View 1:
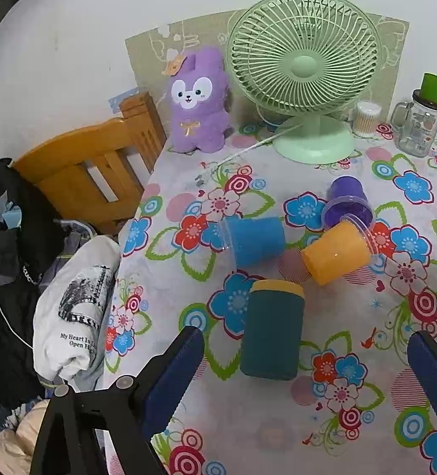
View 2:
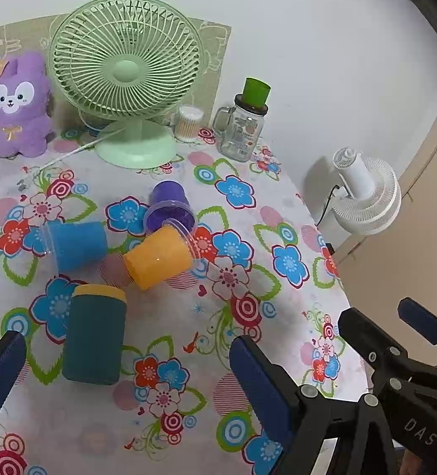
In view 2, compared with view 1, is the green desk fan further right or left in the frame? left
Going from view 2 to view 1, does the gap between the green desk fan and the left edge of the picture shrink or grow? grow
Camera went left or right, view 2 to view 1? left
